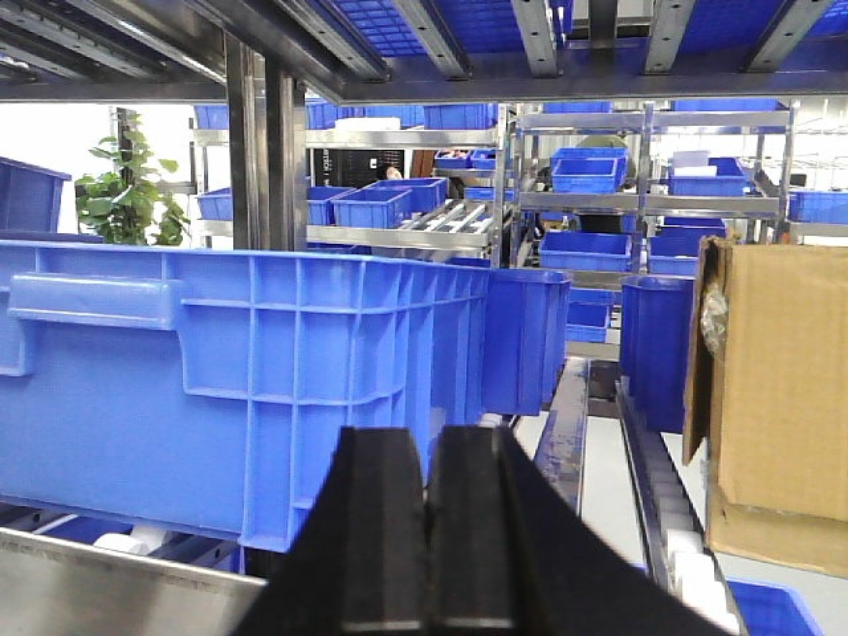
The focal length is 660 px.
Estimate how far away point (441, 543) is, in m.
0.09
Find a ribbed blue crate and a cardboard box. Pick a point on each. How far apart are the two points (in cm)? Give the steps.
Ribbed blue crate: pixel (253, 384), depth ≈ 34.8 cm
Cardboard box: pixel (782, 384), depth ≈ 39.1 cm
Gap in the image plane ≈ 29.8 cm
Depth gap = 39.1 − 34.8 = 4.3 cm
Distance = √(gap in the image plane² + depth gap²) = √(29.8² + 4.3²) = 30.1 cm
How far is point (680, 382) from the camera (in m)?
0.73
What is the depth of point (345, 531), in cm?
8.5
